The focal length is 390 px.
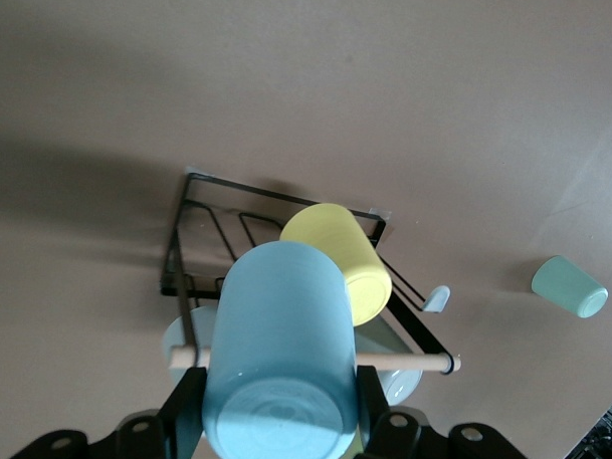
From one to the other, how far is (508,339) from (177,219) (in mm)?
632

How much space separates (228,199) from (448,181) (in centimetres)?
27.3

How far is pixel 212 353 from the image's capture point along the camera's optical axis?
0.153 metres

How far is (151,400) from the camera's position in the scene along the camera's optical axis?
0.475m

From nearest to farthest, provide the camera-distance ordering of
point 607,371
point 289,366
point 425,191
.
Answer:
point 289,366
point 425,191
point 607,371

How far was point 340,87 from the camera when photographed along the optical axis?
14.98 inches

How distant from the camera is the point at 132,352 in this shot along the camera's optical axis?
1.419 ft

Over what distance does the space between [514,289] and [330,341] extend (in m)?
0.598

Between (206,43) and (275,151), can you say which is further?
(275,151)

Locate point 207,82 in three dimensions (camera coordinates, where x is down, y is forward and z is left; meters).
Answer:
(-0.126, 0.336, 0.085)

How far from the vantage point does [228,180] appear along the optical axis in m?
0.382

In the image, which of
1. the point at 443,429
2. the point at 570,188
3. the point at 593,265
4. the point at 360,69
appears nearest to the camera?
the point at 360,69

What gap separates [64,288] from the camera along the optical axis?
37.3 centimetres

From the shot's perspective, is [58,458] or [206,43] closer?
[58,458]

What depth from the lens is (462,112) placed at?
445 millimetres

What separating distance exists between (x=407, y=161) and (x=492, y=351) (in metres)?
0.451

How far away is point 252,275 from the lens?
182 millimetres

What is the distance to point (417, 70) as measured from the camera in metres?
0.402

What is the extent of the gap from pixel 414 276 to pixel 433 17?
0.317m

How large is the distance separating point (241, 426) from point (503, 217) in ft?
1.719

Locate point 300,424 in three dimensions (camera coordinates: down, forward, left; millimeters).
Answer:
(67, 131, 2)

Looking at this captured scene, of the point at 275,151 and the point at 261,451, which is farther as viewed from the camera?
the point at 275,151

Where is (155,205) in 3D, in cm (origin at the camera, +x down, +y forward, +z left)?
(-2.3, 36.8, 14.3)
